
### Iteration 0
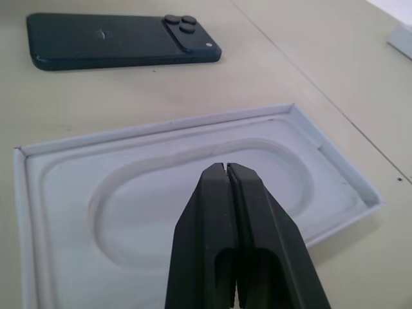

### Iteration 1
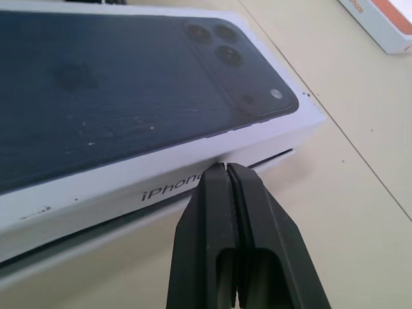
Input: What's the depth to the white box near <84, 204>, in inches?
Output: 3.0 inches
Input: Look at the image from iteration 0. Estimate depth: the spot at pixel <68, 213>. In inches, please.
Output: 4.7 inches
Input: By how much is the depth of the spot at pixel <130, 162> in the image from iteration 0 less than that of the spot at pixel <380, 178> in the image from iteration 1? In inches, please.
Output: 2.7 inches
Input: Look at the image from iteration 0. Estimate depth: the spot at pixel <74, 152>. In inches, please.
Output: 5.4 inches
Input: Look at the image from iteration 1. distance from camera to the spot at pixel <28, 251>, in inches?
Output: 3.3 inches
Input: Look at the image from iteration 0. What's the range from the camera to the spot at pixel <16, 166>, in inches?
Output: 5.0 inches
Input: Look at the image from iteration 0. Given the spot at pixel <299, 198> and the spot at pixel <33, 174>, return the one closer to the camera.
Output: the spot at pixel <33, 174>
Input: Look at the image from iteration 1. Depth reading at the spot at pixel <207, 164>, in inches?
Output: 3.9 inches
